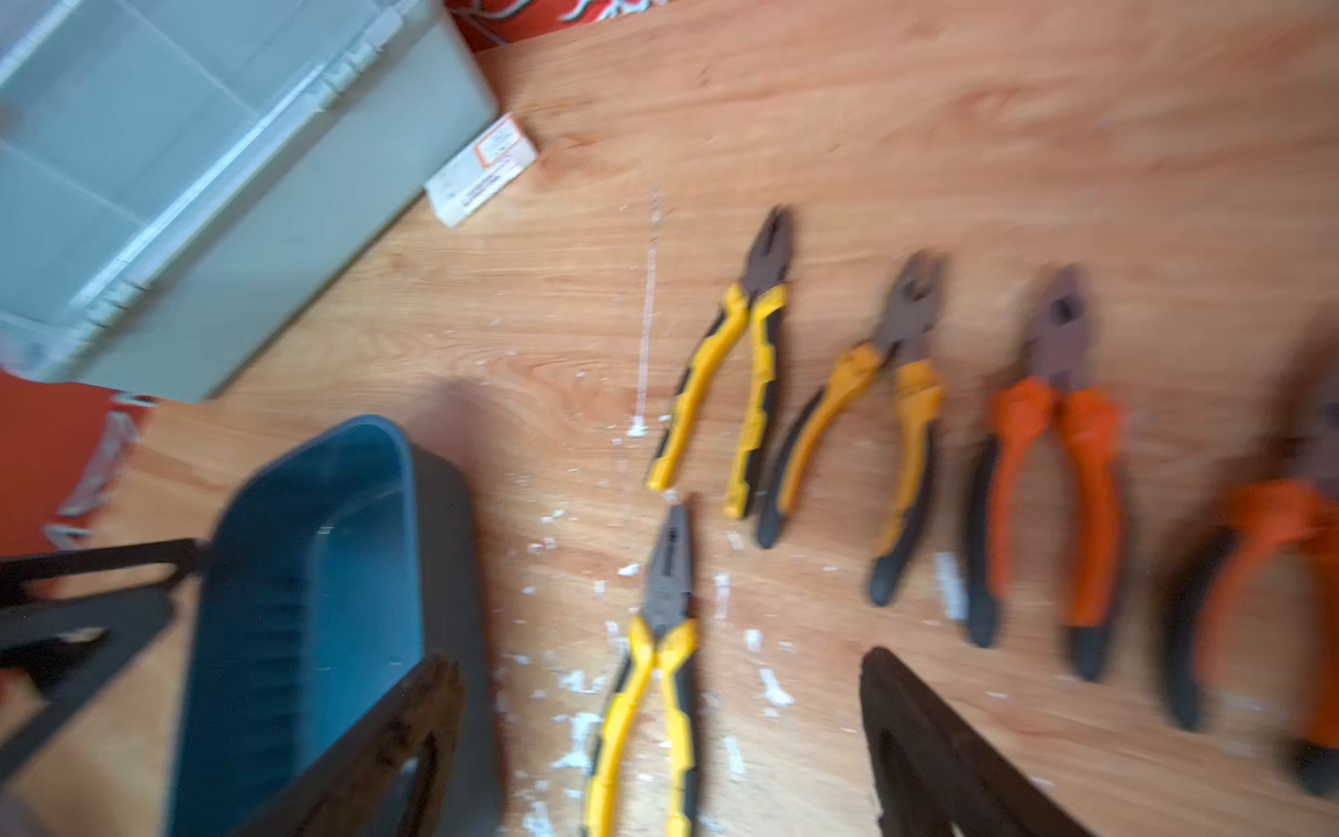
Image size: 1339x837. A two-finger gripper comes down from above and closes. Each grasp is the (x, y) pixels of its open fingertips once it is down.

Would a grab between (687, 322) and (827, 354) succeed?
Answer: Yes

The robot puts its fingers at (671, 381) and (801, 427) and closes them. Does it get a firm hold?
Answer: No

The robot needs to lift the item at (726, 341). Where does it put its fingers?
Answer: [[691, 342], [807, 365]]

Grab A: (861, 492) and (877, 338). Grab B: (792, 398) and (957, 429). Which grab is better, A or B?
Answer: B

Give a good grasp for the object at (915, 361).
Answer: [[796, 388], [964, 442]]

